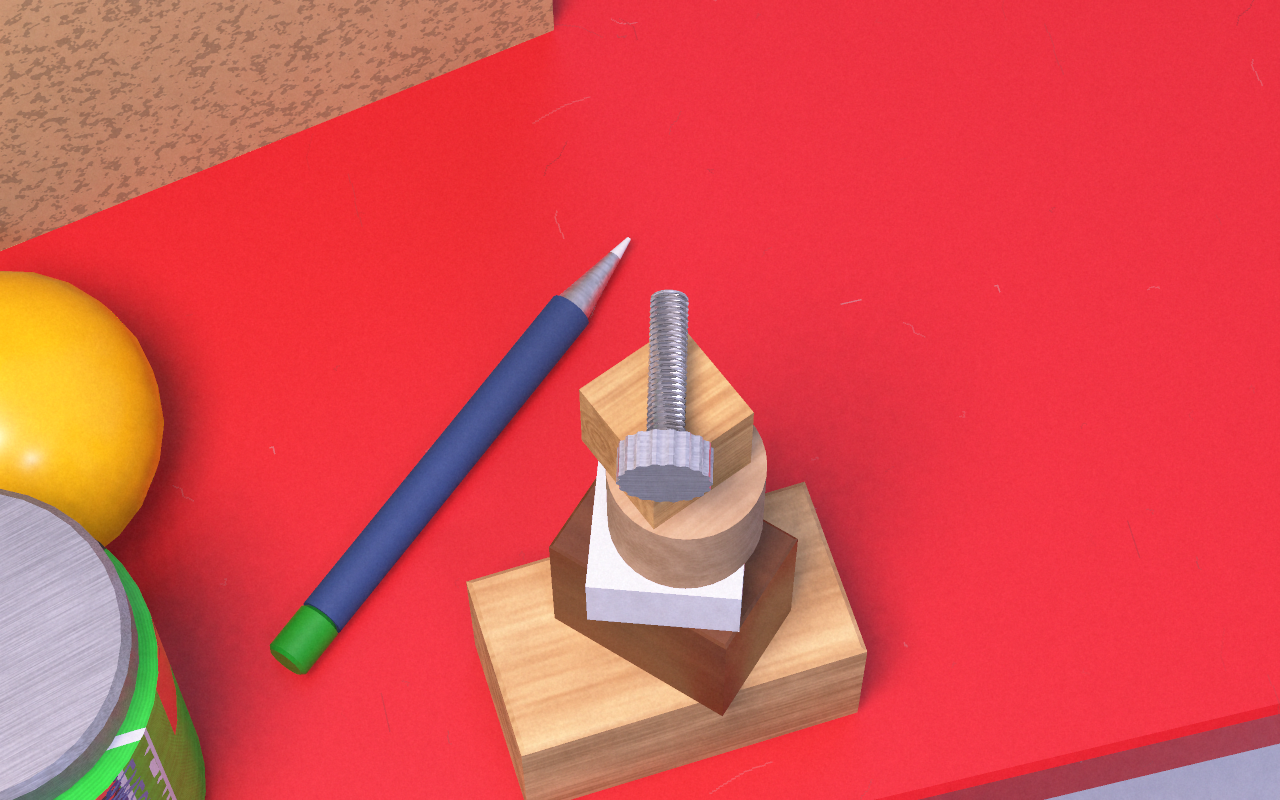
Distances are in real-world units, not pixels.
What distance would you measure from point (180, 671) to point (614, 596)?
0.154m

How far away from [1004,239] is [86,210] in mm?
242

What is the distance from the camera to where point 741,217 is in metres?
0.878

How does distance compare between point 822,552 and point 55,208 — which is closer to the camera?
point 822,552

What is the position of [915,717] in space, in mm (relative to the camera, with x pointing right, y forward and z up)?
(68, 820, -78)

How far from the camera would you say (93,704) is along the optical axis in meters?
0.706

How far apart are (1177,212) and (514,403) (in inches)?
7.24

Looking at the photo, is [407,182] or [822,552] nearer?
[822,552]

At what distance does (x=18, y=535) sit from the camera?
0.722 metres

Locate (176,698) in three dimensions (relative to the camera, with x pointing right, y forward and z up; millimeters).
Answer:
(-106, 761, -68)

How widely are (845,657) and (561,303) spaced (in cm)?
13.3

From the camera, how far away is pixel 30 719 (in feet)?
2.311

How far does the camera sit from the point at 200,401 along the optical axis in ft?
2.810

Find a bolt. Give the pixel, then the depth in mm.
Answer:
(665, 440), 651 mm

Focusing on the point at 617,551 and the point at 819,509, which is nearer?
the point at 617,551

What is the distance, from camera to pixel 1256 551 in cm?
83.7

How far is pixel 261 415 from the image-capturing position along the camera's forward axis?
855mm

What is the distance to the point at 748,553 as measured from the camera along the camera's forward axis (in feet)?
2.346
